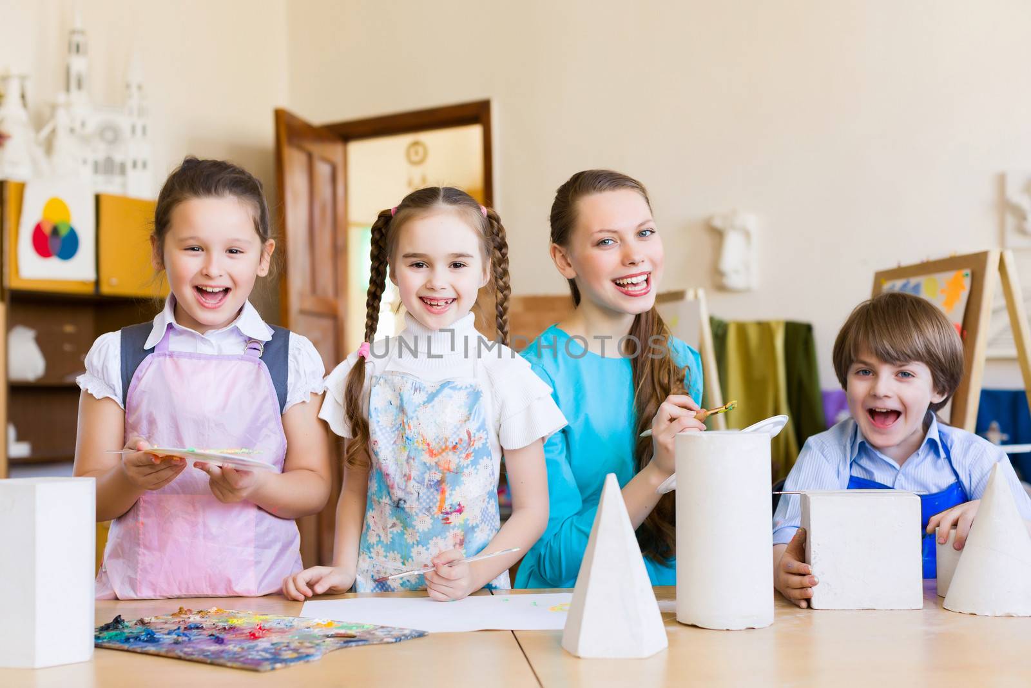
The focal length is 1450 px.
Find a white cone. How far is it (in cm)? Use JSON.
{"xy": [613, 591], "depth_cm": 169.3}
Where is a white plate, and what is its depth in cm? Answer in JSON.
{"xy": [755, 427], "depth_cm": 187.2}
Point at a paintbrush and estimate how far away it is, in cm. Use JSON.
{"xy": [448, 564], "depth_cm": 199.7}
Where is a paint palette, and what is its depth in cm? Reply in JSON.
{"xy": [242, 638], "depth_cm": 175.4}
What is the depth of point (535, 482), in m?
2.228
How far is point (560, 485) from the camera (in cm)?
239.2
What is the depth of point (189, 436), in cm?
223.4
